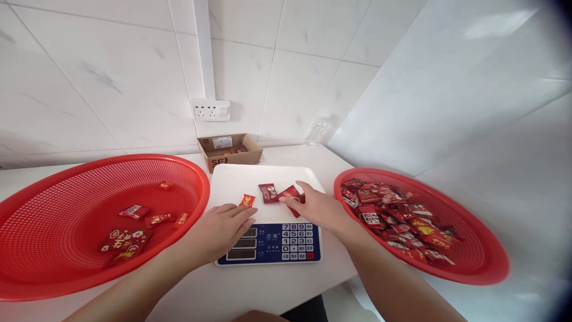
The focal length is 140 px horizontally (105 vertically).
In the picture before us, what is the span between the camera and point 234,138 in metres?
0.59

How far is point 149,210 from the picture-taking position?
1.010 ft

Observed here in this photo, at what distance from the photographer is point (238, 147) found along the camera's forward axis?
63.5cm

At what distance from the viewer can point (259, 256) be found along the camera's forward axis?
29.6 cm

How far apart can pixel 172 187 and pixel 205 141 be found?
0.847 feet

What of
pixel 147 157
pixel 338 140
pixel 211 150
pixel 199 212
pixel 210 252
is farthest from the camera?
pixel 338 140

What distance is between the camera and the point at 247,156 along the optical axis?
20.19 inches

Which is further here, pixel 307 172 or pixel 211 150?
pixel 211 150

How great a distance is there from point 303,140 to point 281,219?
0.59m

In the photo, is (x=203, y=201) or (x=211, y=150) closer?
(x=203, y=201)

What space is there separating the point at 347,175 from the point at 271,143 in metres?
0.41

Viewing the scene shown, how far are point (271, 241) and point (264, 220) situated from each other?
0.06m

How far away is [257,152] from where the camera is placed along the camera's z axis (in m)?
0.52

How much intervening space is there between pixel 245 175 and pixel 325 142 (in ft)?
2.13

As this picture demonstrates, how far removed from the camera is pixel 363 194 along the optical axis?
49.8 centimetres

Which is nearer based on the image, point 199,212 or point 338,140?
point 199,212

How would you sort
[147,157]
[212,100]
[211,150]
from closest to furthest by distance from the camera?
[147,157]
[212,100]
[211,150]

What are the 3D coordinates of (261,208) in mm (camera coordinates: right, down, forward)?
(-58, 146, 330)

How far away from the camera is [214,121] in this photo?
1.617ft

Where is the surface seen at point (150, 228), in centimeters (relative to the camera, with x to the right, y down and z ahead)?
(-31.2, 20.9, 28.1)

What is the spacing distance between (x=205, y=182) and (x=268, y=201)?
0.534 feet

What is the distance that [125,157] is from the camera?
0.31 meters

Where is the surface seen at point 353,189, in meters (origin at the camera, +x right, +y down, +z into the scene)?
(0.218, 0.124, 0.528)
